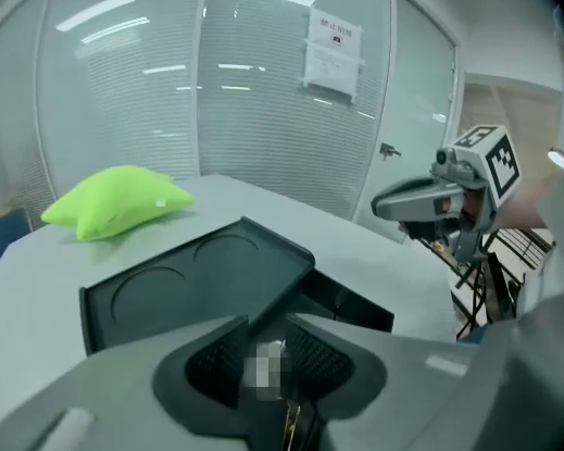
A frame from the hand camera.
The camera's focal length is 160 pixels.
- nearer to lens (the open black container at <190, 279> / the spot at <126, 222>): the open black container at <190, 279>
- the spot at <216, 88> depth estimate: 60.8 cm
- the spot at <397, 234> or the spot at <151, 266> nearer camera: the spot at <151, 266>
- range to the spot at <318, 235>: 40.1 cm
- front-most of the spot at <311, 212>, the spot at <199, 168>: the spot at <311, 212>
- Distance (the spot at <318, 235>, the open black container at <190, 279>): 31.4 cm
